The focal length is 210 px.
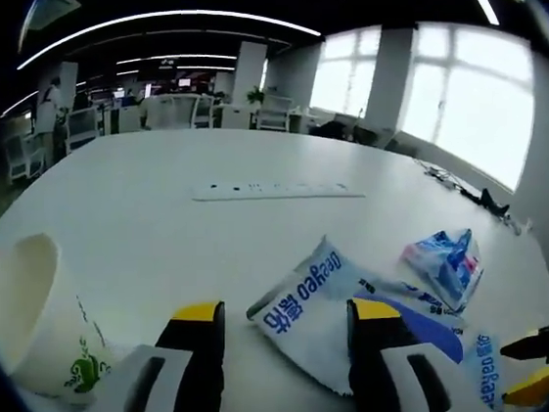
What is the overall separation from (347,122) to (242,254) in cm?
272.6

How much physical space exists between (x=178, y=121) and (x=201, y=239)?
197.7 centimetres

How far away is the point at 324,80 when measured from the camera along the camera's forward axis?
3.54 m

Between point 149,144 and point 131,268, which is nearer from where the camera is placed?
point 131,268

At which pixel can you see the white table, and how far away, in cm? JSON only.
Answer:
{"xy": [161, 199], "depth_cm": 24.4}

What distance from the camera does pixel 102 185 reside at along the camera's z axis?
25.3cm

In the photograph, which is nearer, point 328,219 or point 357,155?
point 328,219

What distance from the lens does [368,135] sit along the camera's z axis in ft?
7.37

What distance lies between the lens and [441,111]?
1.61 meters

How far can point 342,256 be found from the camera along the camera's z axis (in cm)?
17.4

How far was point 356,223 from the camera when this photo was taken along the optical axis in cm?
26.0

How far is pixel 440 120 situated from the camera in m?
1.65

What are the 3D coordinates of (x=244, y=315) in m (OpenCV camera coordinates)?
(-0.021, 0.074, 0.126)

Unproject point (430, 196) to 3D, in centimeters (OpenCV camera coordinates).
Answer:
(43.2, -3.2, 45.9)

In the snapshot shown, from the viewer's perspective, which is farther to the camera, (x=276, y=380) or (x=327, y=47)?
(x=327, y=47)

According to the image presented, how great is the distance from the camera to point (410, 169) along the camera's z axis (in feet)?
2.37

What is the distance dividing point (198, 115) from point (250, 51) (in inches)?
135.48

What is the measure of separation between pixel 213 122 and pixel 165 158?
2.63m
